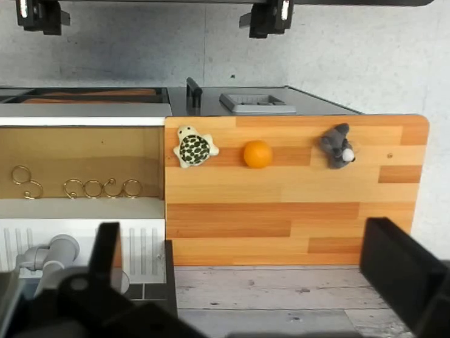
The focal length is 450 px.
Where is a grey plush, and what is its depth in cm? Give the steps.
Position in the image: (336, 146)
Endpoints: (332, 127), (340, 167)
Apparent size = sqrt((340 - 332)^2 + (167 - 127)^2) = 41 px
Physical size: about 6.1 cm
Depth = focal length * physical size / apparent size = 450 * 6.1 / 41 = 67.0 cm
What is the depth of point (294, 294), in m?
0.673
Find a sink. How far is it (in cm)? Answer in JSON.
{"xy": [65, 109], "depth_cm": 75.8}
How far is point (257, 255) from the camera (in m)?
0.743
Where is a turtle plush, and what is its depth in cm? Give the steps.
Position in the image: (195, 146)
Endpoints: (182, 126), (202, 163)
Apparent size = sqrt((202 - 182)^2 + (163 - 126)^2) = 42 px
Physical size: about 6.3 cm
Depth = focal length * physical size / apparent size = 450 * 6.3 / 42 = 67.5 cm
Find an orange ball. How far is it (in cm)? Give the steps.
Position in the image: (257, 154)
Endpoints: (242, 154), (272, 154)
Apparent size = 272 - 242 = 30 px
Physical size: about 4.6 cm
Depth = focal length * physical size / apparent size = 450 * 4.6 / 30 = 69.0 cm
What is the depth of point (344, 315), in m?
0.624
